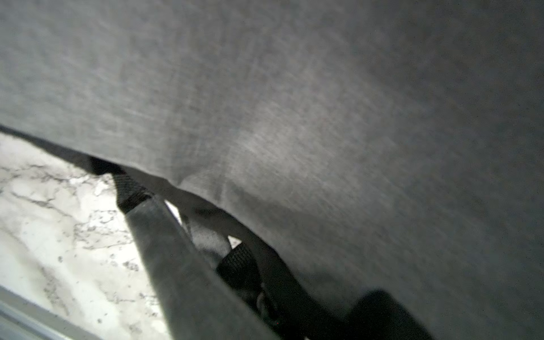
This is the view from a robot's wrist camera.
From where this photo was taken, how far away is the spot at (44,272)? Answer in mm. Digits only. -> 141
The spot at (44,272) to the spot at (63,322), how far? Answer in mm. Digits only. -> 41
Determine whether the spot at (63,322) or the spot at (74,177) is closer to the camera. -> spot at (74,177)
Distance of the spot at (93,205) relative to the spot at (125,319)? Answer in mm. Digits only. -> 82
